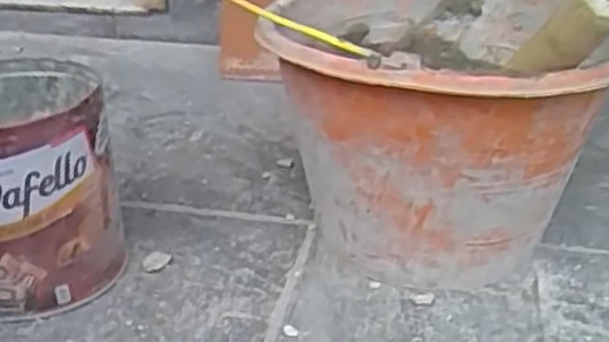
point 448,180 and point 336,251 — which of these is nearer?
point 448,180

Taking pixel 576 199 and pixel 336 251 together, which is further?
pixel 576 199

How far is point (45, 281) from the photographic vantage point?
58.9 cm

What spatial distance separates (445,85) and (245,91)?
0.539 meters

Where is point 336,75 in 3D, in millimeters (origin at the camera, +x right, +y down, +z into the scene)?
(21, -63, 535)

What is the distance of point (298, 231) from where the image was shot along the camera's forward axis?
717 mm

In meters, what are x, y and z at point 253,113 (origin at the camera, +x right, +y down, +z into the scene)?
(-0.061, -0.068, 0.960)

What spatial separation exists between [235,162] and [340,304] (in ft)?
0.889

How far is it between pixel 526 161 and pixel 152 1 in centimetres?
78.0

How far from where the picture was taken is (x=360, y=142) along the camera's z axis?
1.909 feet

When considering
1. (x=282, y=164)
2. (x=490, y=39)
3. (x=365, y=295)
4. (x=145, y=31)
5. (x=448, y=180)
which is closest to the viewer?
(x=448, y=180)

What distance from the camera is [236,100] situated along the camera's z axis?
99.4cm

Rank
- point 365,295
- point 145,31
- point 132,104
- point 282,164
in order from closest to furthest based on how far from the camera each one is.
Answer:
point 365,295, point 282,164, point 132,104, point 145,31

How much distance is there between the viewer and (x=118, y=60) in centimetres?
112.2

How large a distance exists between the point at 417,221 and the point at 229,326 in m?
0.162

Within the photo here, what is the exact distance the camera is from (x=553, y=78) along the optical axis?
1.671 ft

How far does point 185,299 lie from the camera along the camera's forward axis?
619 millimetres

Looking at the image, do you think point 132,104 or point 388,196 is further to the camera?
point 132,104

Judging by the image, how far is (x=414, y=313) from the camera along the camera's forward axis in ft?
1.984

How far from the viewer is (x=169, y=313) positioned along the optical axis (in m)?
0.606

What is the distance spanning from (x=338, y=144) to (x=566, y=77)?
167mm

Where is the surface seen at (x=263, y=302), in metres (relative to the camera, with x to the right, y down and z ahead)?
(-0.032, 0.104, 0.619)

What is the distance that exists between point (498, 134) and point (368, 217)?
124mm
